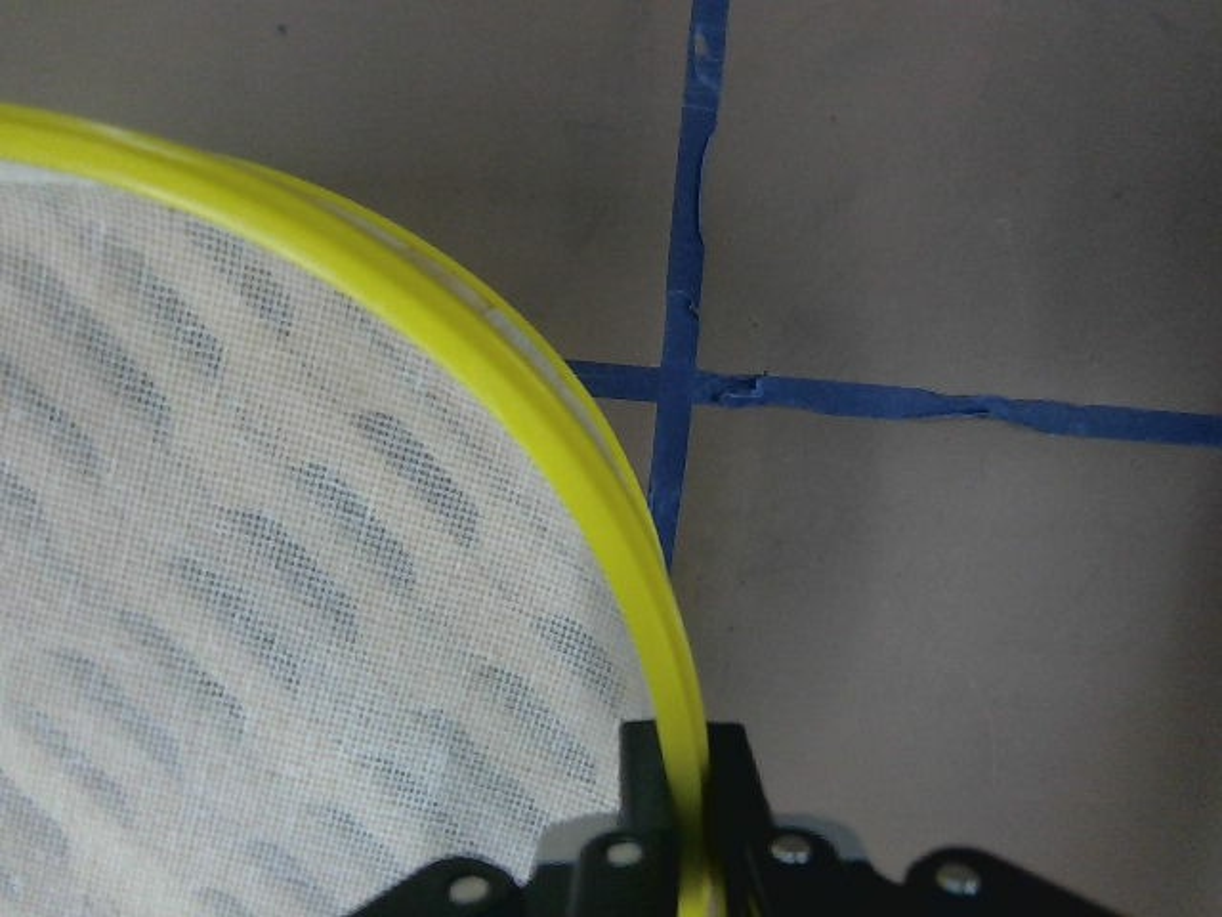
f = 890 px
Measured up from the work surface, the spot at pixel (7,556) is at 3.5 inches.
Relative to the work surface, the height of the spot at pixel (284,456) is 3.7 inches.
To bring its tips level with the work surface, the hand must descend 4.2 inches.
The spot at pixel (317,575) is 3.7 inches above the work surface.
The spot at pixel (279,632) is 3.6 inches above the work surface.
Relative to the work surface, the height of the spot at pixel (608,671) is 4.1 inches.
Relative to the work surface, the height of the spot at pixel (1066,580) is 0.0 inches.
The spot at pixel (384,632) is 3.8 inches above the work surface.
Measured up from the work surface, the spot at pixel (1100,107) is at 0.0 inches.
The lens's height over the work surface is 10.0 inches.
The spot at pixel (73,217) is 3.8 inches above the work surface.
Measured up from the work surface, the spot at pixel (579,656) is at 4.1 inches.
